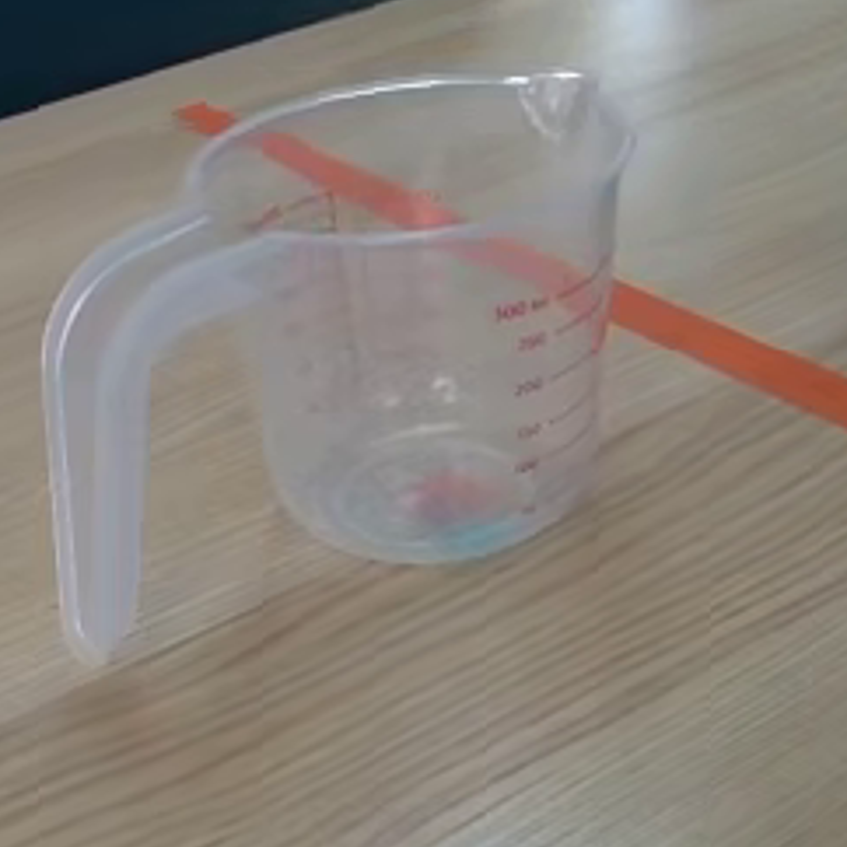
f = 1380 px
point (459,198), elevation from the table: 63 millimeters
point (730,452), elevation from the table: 0 millimeters
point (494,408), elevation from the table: 44 millimeters
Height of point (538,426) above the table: 36 millimeters
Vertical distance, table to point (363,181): 72 millimeters
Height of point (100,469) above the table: 51 millimeters
